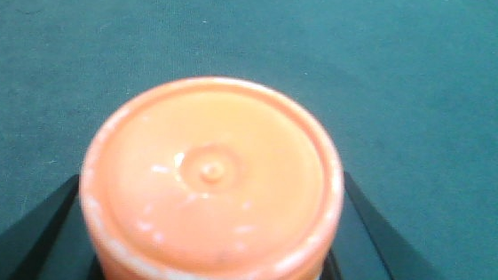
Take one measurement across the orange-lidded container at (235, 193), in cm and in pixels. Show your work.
Real span ~ 4.8 cm
Opposite edges: (80, 193), (342, 193)
Span in the image = 342 - 80 = 262 px
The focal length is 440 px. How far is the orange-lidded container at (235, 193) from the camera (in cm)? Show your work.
Depth = focal length * real span / span in the image = 440 * 4.8 / 262 = 8.1 cm
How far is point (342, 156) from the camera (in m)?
0.475
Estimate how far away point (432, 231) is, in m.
0.425
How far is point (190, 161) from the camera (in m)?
0.085
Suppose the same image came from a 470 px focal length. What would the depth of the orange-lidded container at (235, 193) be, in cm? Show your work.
Depth = focal length * real span / span in the image = 470 * 4.8 / 262 = 8.6 cm
